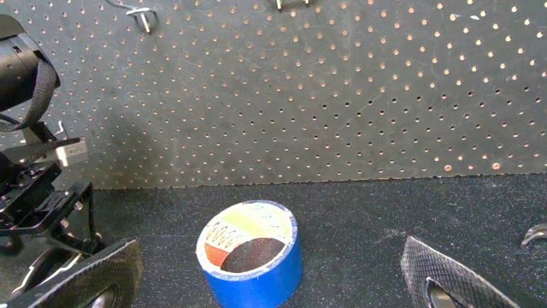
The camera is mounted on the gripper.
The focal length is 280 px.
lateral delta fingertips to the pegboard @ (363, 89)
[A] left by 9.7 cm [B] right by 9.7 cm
[B] right by 9.7 cm
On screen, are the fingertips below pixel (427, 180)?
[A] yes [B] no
[A] yes
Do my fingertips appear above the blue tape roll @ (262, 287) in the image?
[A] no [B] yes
[B] yes
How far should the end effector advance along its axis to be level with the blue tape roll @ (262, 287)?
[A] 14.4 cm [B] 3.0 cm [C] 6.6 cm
[C] 6.6 cm
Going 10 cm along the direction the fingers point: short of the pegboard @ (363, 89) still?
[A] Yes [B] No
[A] Yes
